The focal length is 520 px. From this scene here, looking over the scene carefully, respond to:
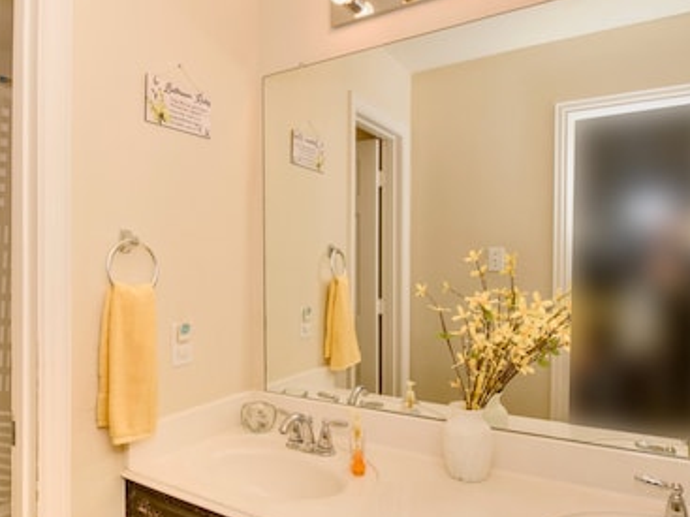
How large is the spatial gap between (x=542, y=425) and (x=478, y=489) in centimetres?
26

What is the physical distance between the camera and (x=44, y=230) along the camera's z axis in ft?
3.61

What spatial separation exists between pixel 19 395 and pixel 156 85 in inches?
35.1

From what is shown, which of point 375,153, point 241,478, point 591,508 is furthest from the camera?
point 375,153

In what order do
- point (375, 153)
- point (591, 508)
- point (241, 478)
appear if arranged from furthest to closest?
1. point (375, 153)
2. point (241, 478)
3. point (591, 508)

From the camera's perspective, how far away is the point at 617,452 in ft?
4.19

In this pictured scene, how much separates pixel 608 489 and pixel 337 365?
0.78m

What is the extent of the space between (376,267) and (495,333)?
0.42 m

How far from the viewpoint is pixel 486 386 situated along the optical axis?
1387 millimetres

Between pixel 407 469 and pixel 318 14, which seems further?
pixel 318 14

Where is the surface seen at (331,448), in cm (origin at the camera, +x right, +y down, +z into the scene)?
(-5, 55, 148)

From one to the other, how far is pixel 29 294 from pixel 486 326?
1.16 meters

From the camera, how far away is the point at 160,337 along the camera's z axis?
1.40 meters

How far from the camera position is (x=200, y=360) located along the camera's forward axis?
5.05 feet

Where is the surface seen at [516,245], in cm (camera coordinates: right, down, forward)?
(45, -3, 147)

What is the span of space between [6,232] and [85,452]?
1.16 m

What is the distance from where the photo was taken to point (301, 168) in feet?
5.82

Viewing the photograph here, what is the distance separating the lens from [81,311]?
3.89 feet

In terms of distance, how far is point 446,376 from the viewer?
152 cm

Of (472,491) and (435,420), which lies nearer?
(472,491)

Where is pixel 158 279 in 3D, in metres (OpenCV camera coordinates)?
(-0.53, 0.06, 1.40)

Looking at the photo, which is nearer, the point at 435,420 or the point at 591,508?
the point at 591,508

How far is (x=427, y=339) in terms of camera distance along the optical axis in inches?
61.7
